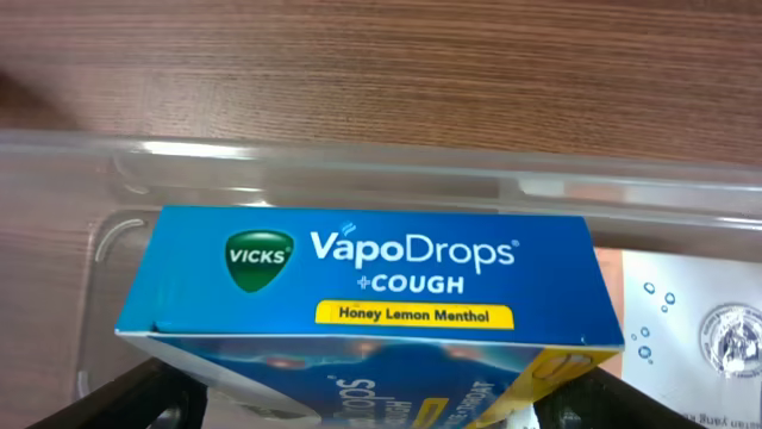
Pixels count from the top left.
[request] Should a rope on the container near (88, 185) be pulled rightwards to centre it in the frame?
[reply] yes
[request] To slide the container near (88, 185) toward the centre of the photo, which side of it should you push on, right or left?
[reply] left
